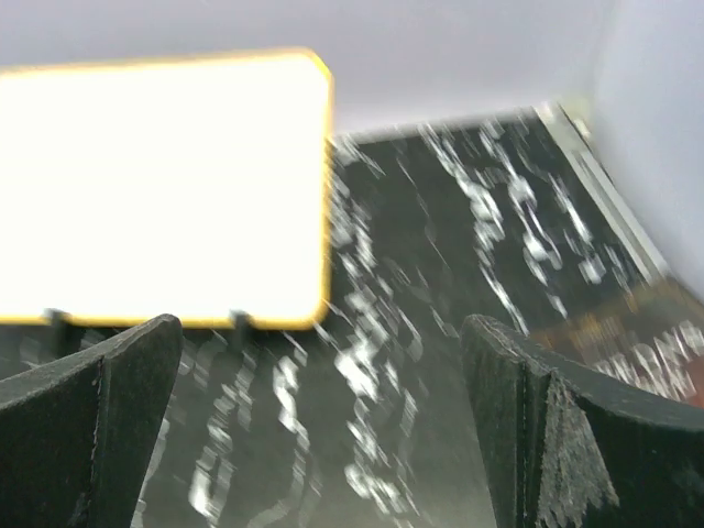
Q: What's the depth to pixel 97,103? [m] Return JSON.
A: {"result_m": 0.384}
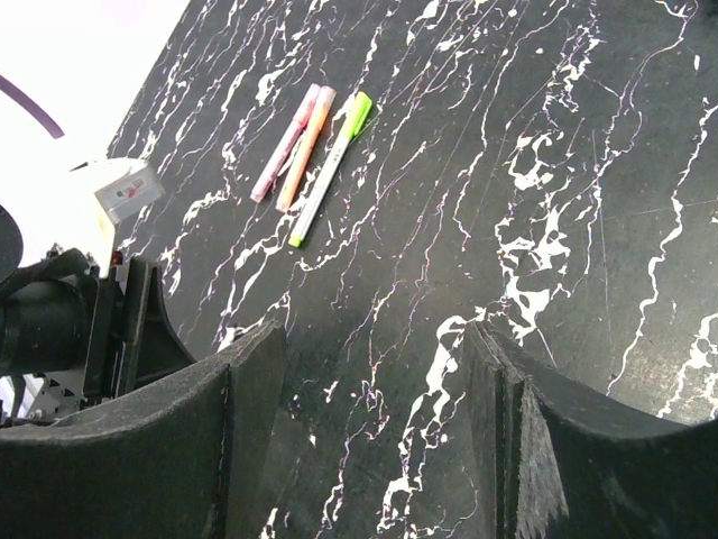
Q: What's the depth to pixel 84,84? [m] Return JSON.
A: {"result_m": 0.660}
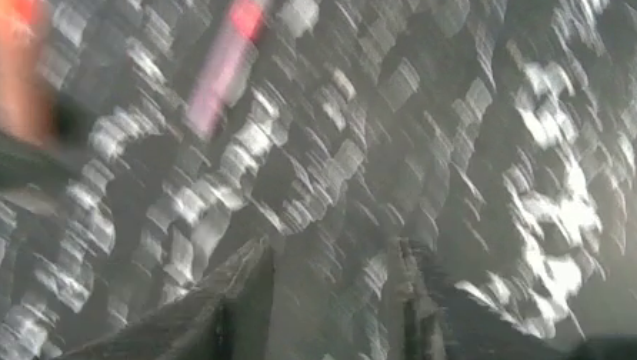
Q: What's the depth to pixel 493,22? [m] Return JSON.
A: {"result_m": 0.371}
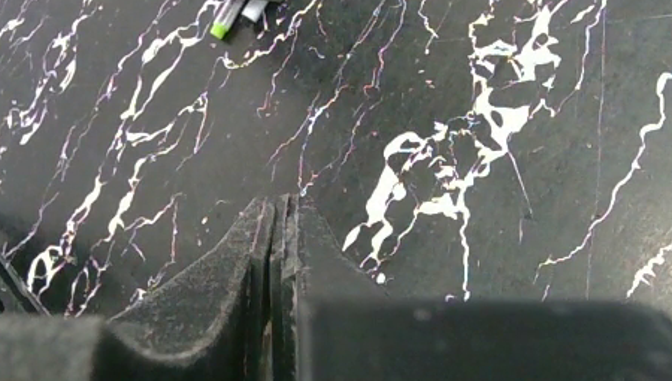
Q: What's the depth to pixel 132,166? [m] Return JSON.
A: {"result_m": 0.425}
